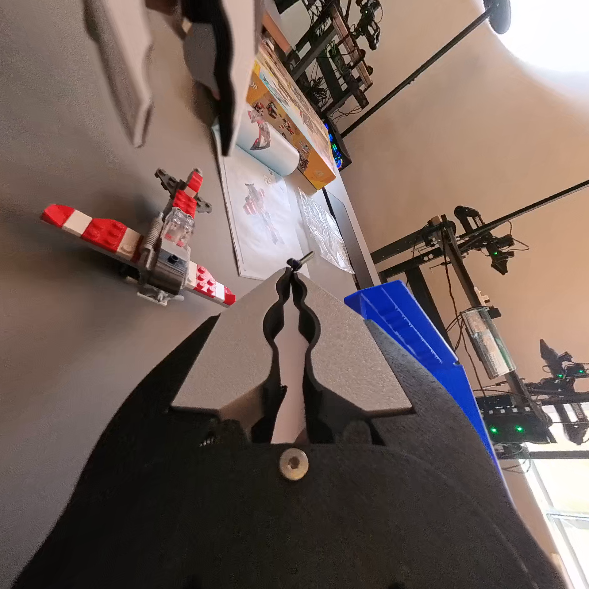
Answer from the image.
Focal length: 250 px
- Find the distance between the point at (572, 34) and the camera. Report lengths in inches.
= 74.2
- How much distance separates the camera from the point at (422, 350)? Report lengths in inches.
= 16.7
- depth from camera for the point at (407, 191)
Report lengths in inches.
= 101.8
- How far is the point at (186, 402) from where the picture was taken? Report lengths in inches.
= 2.6
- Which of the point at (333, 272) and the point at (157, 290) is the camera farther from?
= point at (333, 272)
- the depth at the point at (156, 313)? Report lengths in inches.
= 6.5
